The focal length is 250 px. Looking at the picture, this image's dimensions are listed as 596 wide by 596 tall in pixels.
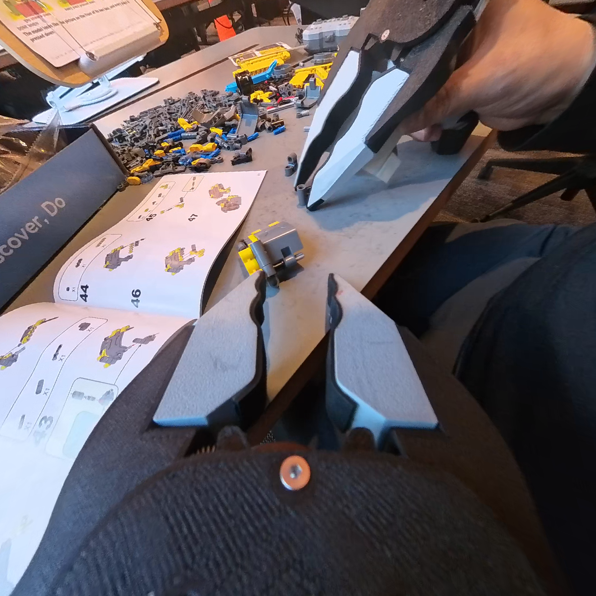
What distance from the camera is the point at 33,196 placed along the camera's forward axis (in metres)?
0.210

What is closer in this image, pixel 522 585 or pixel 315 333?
pixel 522 585

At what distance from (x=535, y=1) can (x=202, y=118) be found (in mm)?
331

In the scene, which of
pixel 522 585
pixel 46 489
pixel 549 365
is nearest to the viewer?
pixel 522 585

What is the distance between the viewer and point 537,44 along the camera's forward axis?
155 mm

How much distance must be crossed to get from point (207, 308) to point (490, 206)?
1346 mm

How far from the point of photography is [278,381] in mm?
136

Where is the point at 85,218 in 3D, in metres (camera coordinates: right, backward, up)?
(-0.216, -0.254, 0.081)

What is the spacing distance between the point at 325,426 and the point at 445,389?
0.278ft

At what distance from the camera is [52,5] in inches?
14.43

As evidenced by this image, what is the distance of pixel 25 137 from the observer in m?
0.262

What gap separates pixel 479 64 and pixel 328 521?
0.245 m

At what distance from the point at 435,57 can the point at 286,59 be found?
447 mm

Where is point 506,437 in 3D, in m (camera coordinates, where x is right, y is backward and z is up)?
(0.123, -0.147, -0.082)

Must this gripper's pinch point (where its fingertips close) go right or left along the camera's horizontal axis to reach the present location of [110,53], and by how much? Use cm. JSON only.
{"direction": "left", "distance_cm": 30.0}

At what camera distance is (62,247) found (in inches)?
9.41

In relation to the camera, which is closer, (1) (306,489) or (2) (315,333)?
(1) (306,489)

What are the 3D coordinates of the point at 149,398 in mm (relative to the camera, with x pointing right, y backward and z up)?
(-40, -68, -27)

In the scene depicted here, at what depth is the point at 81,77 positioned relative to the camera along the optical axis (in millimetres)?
380

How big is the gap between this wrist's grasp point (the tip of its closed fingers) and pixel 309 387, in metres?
0.071

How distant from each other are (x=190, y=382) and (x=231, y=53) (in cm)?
79.9

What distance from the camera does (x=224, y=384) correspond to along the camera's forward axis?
7.2 centimetres

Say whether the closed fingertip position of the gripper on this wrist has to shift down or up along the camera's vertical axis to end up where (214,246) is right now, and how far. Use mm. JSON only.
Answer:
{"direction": "up", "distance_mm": 25}

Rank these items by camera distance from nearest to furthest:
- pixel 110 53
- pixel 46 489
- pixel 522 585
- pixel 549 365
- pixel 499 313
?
pixel 522 585
pixel 46 489
pixel 549 365
pixel 499 313
pixel 110 53

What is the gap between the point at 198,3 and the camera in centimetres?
162.5

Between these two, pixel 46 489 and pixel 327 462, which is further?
pixel 46 489

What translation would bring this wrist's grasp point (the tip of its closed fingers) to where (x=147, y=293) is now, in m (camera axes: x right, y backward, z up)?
(-0.106, -0.023, -0.012)
